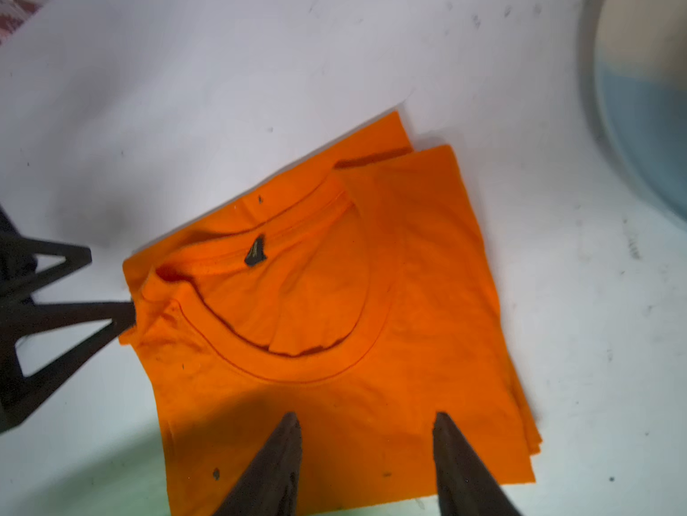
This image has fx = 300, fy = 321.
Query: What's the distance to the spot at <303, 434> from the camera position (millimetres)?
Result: 211 millimetres or so.
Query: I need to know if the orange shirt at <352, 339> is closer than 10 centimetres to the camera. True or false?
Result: False.
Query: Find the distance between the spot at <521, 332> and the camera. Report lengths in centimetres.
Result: About 17.0 centimetres from the camera.
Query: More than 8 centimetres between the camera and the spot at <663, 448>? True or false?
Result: True.
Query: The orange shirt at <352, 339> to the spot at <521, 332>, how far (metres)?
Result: Somewhere around 0.102 metres.
